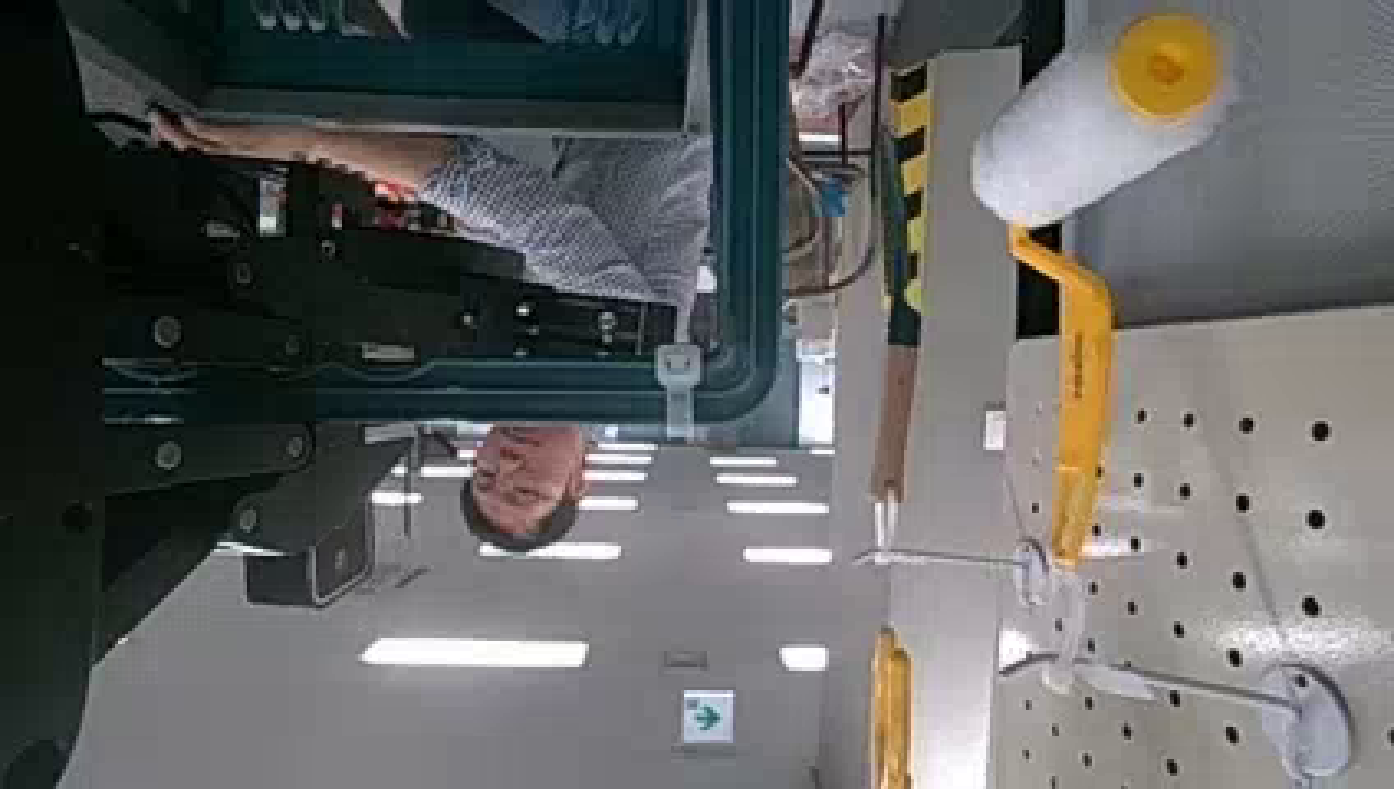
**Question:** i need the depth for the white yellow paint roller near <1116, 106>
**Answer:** 182 millimeters

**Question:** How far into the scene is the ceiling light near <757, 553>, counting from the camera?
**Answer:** 3777 millimeters

